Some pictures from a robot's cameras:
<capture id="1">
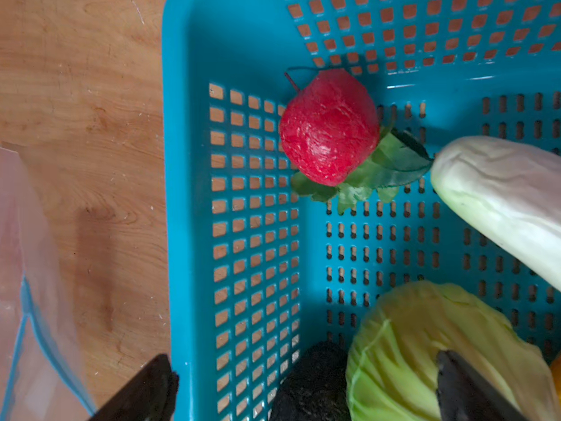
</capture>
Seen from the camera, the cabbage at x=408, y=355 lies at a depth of 13.8 centimetres.
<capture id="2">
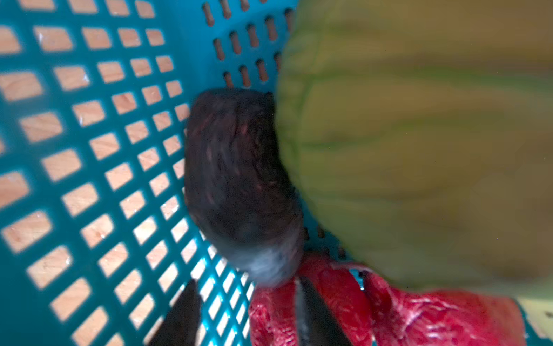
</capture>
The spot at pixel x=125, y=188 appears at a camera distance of 7.8 centimetres.
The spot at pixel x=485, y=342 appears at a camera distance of 9.6 centimetres.
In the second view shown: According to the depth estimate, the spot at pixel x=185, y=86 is 10.8 centimetres from the camera.
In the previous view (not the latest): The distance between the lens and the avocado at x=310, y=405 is 18.2 centimetres.
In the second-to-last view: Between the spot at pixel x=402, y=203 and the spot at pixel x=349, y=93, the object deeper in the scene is the spot at pixel x=402, y=203.
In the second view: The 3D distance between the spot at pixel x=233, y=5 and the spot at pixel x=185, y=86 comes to 4.2 centimetres.
